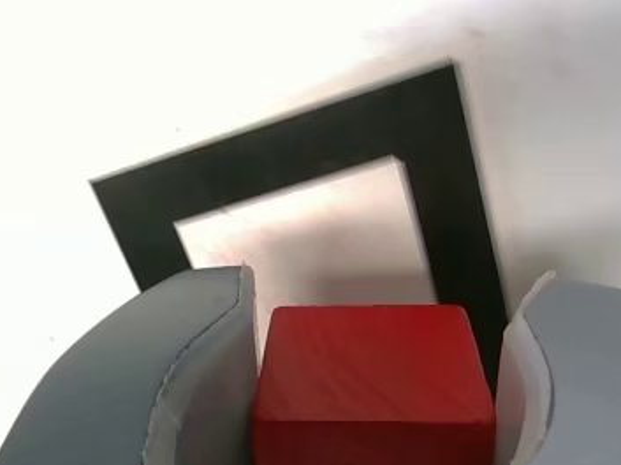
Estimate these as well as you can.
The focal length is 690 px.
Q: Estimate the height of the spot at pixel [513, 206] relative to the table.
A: about 0.000 m
